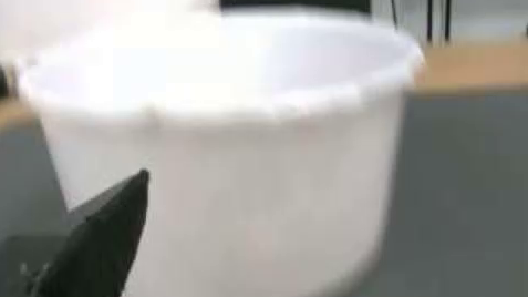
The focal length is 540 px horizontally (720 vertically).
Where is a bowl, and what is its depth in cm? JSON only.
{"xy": [226, 154], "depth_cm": 25.1}
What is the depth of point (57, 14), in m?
0.802
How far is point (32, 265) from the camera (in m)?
0.091
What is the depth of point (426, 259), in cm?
34.5
